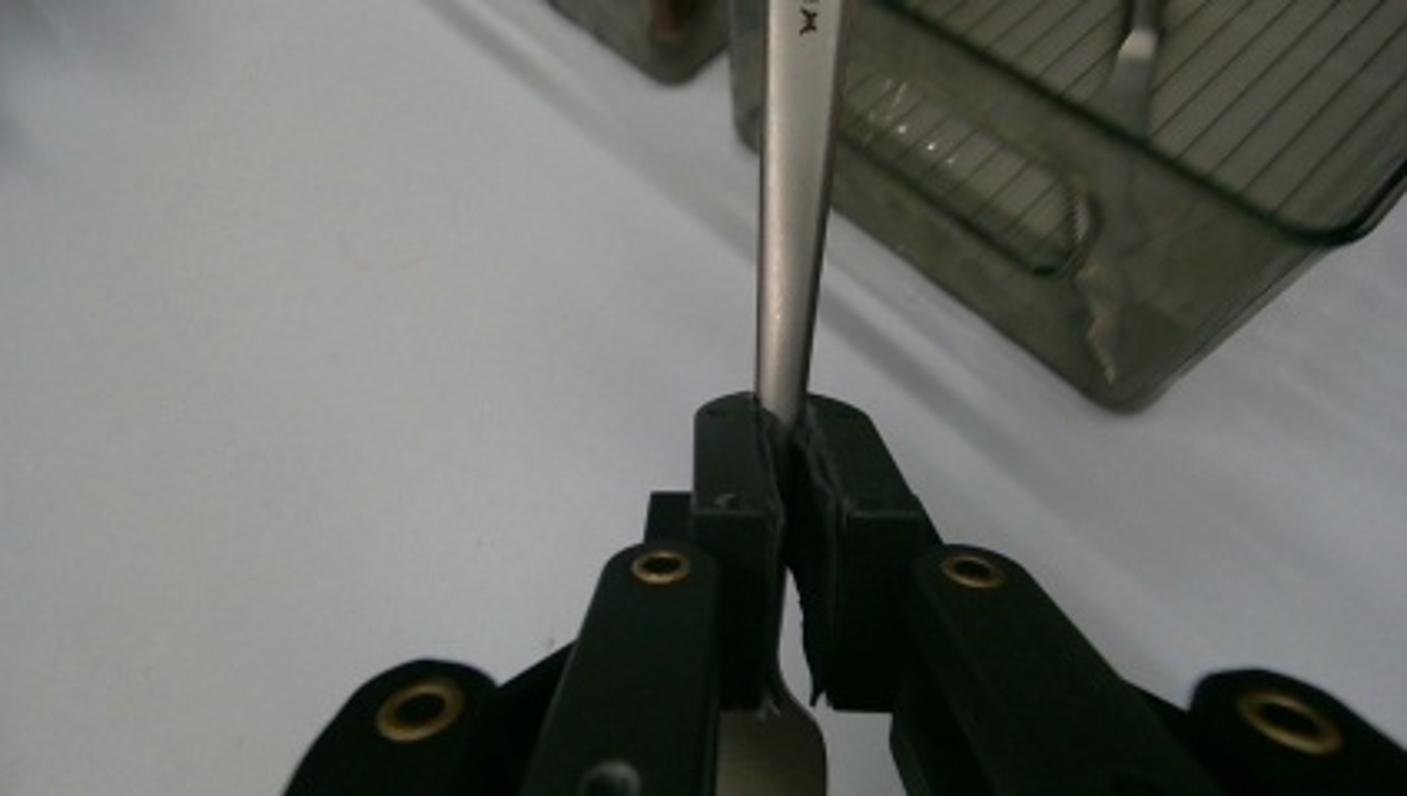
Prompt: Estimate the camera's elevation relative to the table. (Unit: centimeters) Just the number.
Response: 18.2

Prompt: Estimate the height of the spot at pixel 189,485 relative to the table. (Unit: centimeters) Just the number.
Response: 0.0

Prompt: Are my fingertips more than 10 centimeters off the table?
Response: No.

